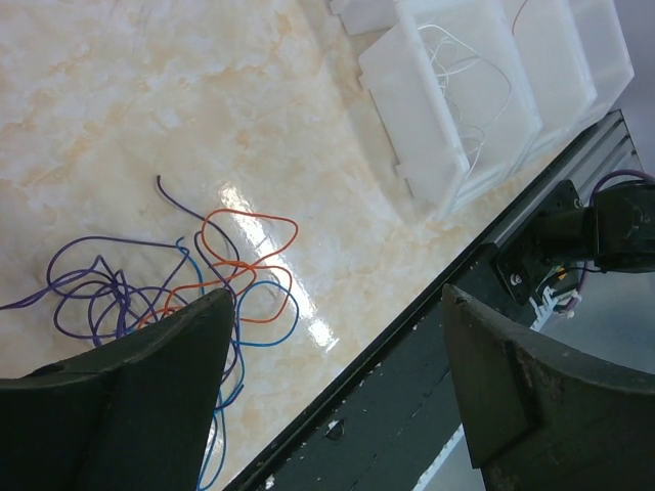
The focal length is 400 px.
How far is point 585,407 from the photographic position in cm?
6.1

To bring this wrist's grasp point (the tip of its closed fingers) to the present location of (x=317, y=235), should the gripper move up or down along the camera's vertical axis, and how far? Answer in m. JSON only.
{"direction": "up", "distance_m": 0.028}

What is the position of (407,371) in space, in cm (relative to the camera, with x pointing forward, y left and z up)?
(37.7, -7.1, -11.9)

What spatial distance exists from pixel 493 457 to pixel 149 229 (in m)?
0.25

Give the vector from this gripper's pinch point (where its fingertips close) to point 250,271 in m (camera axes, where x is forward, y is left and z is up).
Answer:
(0.161, 0.065, -0.001)

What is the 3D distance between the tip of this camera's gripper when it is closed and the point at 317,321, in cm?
19.3

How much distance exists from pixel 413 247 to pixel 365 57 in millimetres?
184

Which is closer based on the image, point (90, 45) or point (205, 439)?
point (205, 439)

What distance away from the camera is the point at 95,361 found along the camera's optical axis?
8.0 centimetres

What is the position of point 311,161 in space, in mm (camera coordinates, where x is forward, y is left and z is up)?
(345, 18, 73)

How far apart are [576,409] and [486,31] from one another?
40.0 centimetres

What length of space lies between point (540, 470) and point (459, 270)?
363 mm

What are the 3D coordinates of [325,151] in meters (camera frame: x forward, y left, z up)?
(0.353, 0.006, 0.083)

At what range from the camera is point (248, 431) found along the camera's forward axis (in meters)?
0.30

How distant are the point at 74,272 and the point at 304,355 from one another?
176 mm

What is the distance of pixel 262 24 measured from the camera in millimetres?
331

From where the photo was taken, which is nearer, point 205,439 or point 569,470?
point 569,470

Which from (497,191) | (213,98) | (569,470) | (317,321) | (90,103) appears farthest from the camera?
(497,191)

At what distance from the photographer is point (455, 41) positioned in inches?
15.58

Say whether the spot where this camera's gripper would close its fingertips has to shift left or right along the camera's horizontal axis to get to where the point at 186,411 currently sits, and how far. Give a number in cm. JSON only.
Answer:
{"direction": "left", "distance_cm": 3.9}

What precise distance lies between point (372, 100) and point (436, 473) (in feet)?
1.20

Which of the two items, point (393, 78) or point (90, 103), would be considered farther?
point (393, 78)

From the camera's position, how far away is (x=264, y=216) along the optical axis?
0.32 metres

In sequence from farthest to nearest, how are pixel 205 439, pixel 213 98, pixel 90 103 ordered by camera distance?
pixel 213 98
pixel 90 103
pixel 205 439

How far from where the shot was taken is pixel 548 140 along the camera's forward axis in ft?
1.50

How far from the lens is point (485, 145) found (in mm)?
420

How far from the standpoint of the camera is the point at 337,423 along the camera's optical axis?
337mm
